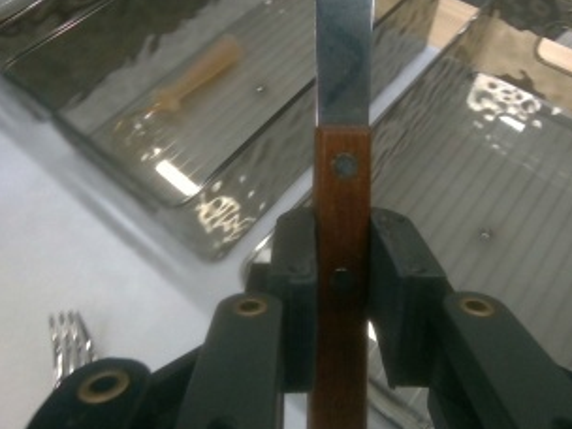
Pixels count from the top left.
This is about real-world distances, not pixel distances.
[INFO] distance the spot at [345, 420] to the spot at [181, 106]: 0.276 m
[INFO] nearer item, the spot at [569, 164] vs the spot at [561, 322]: The spot at [561, 322]
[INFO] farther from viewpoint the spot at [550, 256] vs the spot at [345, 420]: The spot at [550, 256]
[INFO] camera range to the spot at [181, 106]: 0.314 m
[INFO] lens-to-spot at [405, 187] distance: 0.271 m
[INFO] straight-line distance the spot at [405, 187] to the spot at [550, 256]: 0.097 m
